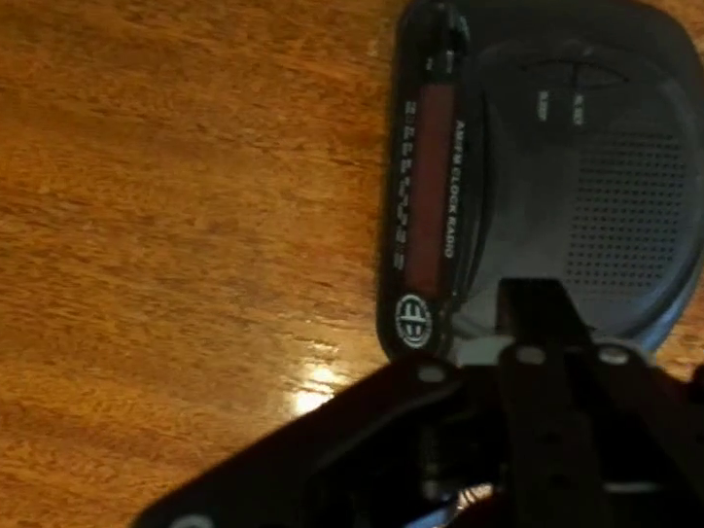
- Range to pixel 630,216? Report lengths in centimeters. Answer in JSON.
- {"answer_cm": 21.8}
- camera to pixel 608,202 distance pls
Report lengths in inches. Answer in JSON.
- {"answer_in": 8.5}
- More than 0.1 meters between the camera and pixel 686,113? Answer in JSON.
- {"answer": true}
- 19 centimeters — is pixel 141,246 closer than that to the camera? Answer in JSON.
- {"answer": false}
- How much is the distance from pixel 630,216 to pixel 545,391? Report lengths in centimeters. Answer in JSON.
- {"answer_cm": 12.4}
